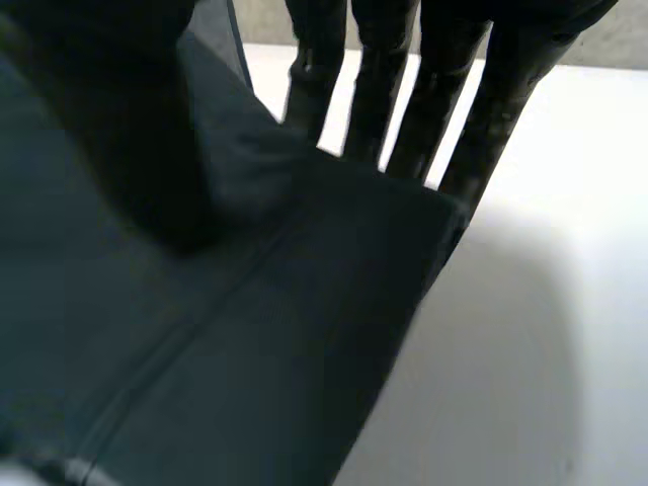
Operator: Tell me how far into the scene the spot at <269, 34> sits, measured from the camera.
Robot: 69.4 cm.
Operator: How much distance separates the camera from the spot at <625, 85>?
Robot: 41.0 cm.
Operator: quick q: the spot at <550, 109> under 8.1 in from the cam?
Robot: No.
